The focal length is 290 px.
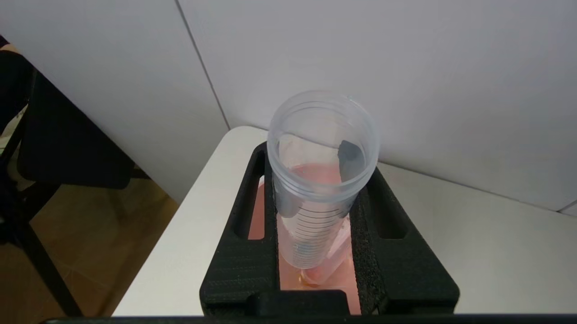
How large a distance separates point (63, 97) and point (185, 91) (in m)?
0.412

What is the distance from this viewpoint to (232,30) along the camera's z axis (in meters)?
0.268

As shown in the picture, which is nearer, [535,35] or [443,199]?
[535,35]

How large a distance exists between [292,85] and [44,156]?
622mm

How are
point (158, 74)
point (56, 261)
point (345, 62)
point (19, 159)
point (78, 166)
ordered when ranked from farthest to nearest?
point (56, 261)
point (78, 166)
point (19, 159)
point (158, 74)
point (345, 62)

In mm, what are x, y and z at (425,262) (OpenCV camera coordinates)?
(34, 25, 71)

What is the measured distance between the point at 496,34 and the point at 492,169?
0.156 metres

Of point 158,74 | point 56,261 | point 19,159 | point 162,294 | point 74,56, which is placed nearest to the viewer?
point 162,294

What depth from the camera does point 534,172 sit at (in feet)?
0.893

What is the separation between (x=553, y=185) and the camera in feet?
0.904

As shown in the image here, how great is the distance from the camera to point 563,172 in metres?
0.258

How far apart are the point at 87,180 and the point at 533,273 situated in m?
0.877

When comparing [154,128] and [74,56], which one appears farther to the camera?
[154,128]

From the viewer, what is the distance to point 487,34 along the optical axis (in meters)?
0.188

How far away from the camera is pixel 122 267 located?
43.04 inches

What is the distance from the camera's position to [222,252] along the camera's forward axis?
7.5 cm

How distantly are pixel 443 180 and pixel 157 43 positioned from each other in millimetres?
360

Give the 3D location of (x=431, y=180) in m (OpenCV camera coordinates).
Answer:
(0.168, 0.024, 0.334)

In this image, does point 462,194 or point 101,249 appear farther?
point 101,249

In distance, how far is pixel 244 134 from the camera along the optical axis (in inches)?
15.67

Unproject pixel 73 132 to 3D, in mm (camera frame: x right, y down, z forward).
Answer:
(-489, -64, 663)

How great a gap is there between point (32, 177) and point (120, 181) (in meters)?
0.232

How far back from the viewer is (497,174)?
0.961 feet
